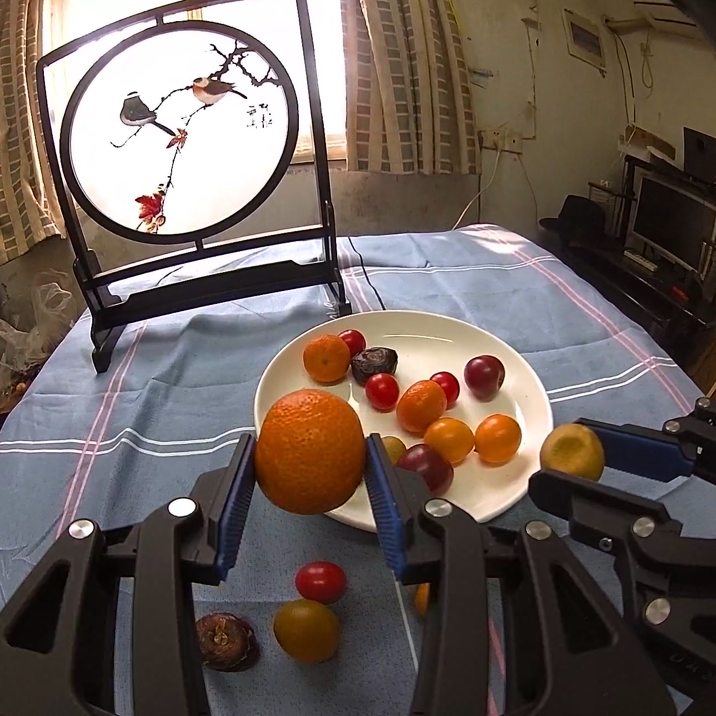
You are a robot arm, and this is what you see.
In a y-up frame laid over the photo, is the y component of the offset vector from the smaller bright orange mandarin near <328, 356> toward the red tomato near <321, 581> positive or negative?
negative
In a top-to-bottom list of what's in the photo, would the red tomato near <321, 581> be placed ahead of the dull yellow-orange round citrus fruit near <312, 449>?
no
